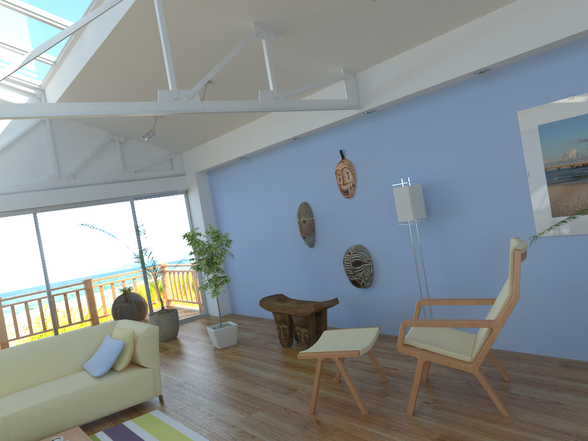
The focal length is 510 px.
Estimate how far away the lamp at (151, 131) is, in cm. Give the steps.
Opposite edges: (159, 116), (145, 140)
Actual size ≈ 36.0 cm
Size in the image = √((159 − 145)² + (140 − 116)²) = 28 px
Depth = focal length × actual size ÷ size in the image = 510 × 36.0 ÷ 28 = 655.7 cm
